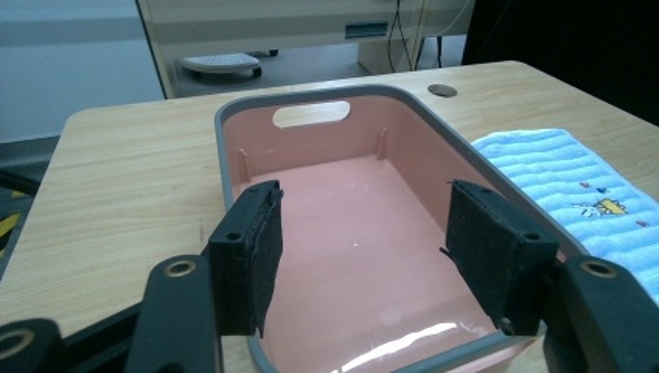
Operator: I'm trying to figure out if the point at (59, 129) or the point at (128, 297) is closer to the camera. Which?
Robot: For the point at (59, 129) versus the point at (128, 297), closer to the camera is the point at (128, 297).
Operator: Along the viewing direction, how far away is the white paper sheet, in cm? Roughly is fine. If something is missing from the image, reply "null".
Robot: null
